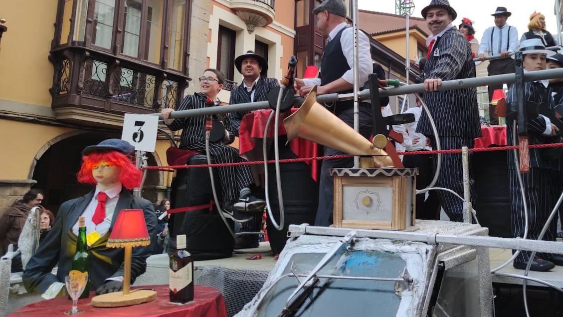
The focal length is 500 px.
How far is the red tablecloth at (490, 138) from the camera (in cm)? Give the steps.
Opposite edges: (474, 140), (507, 140)
True span ≈ 31.4 cm
Apparent span = 507 - 474 = 33 px
Depth = focal length · true span / apparent span = 500 · 31.4 / 33 = 475.8 cm
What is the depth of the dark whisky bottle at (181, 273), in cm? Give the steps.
Opposite edges: (181, 235), (181, 304)
True span ≈ 36.4 cm
Apparent span = 304 - 235 = 69 px
Depth = focal length · true span / apparent span = 500 · 36.4 / 69 = 263.8 cm
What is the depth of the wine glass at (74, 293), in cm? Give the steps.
Opposite edges: (74, 270), (74, 314)
True span ≈ 22.4 cm
Apparent span = 314 - 270 = 44 px
Depth = focal length · true span / apparent span = 500 · 22.4 / 44 = 254.5 cm
